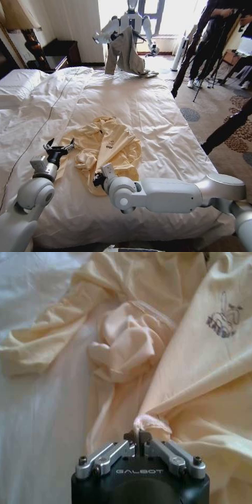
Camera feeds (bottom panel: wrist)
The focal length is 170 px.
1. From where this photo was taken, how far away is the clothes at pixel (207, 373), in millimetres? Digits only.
272
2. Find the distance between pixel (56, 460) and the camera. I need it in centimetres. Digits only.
29.0
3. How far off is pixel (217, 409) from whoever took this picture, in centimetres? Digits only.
25.1
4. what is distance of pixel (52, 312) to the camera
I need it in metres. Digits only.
0.428
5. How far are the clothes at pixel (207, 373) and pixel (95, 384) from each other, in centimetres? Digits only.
19.5
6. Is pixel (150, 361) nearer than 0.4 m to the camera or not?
Yes.
